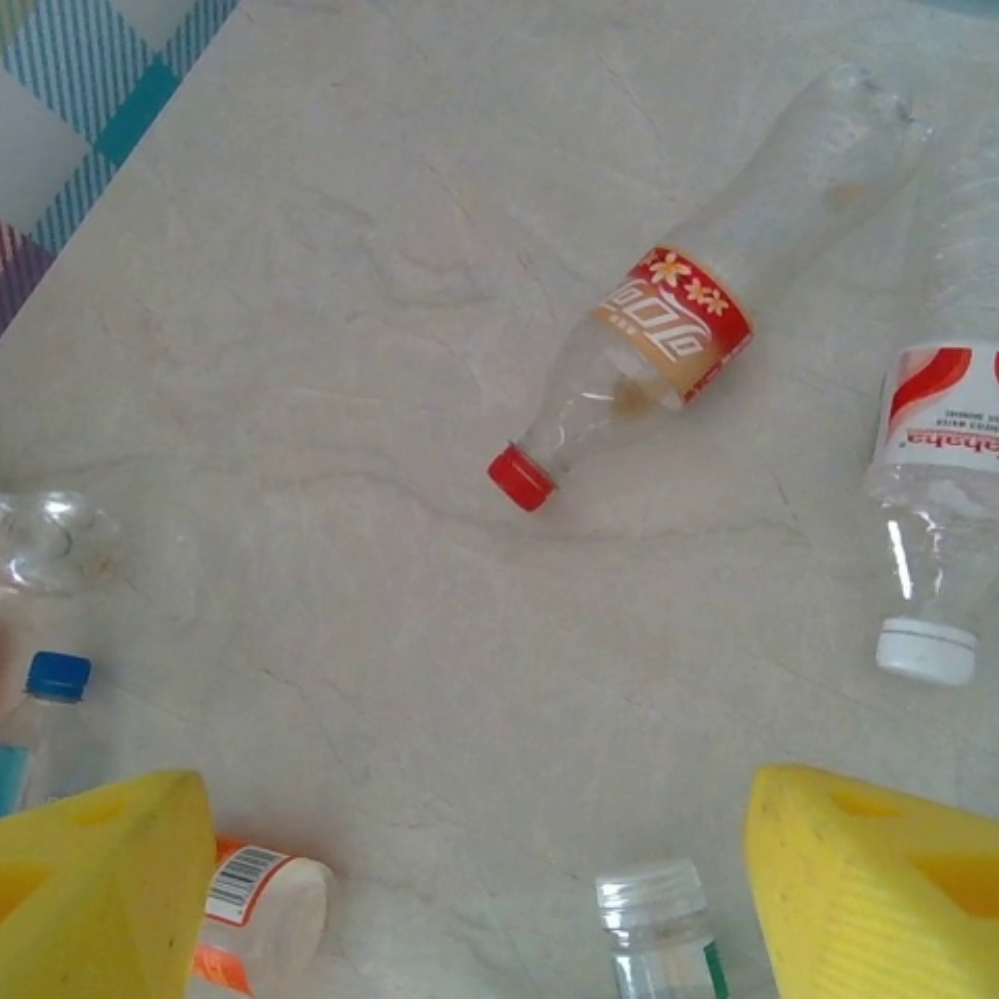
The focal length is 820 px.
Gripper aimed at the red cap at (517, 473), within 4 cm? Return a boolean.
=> false
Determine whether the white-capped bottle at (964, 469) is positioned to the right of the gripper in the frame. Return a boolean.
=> true
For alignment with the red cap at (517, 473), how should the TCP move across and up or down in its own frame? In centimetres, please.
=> 2.2 cm right, 7.9 cm down
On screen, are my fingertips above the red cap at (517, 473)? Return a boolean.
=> false
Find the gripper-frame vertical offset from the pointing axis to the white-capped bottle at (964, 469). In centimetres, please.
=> 4.5 cm down
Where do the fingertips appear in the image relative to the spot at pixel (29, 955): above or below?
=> above
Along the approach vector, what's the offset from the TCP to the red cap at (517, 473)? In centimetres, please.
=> 26.9 cm
